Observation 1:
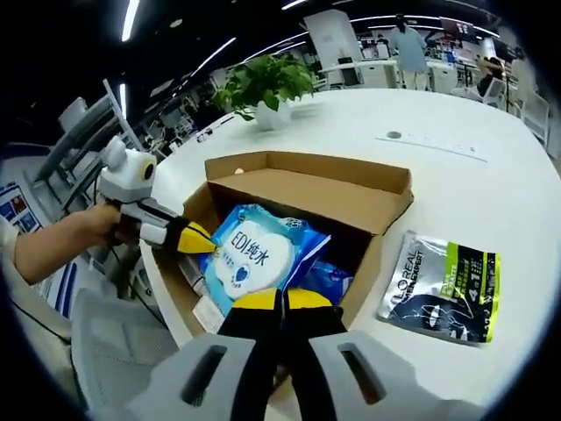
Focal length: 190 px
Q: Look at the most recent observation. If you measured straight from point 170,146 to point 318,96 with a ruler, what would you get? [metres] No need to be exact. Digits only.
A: 1.20
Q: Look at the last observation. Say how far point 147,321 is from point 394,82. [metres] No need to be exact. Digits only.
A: 3.65
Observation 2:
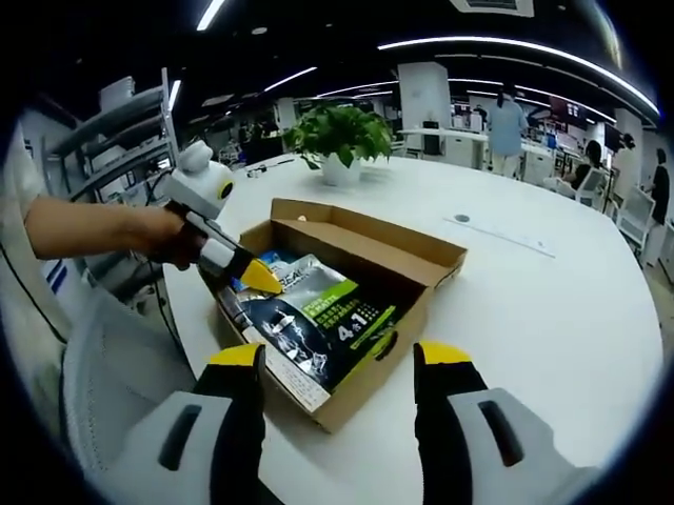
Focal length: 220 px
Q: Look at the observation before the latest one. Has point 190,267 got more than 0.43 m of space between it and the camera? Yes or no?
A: No.
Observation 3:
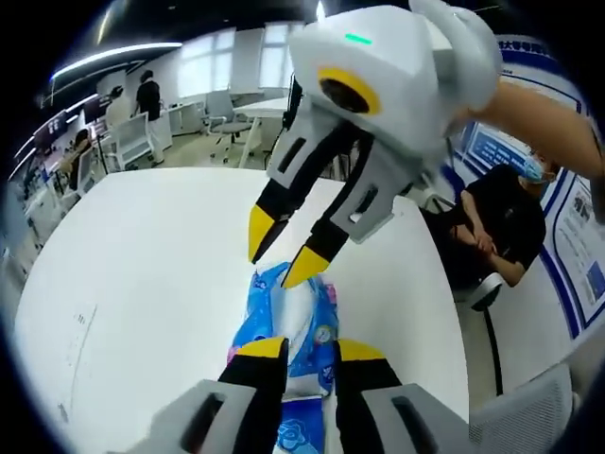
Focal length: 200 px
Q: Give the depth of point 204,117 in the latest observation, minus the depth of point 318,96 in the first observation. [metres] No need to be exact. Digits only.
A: 2.02
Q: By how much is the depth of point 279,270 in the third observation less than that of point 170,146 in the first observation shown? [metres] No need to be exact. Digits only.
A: 1.07
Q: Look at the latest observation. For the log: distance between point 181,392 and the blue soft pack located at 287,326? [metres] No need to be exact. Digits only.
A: 0.15
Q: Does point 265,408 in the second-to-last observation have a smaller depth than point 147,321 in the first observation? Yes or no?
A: Yes.
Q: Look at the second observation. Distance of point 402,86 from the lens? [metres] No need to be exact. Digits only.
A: 4.34
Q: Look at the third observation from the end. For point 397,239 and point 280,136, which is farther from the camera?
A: point 280,136
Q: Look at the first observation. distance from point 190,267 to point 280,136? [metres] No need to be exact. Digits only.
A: 0.49
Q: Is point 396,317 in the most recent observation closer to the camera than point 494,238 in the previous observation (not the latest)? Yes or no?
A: Yes.
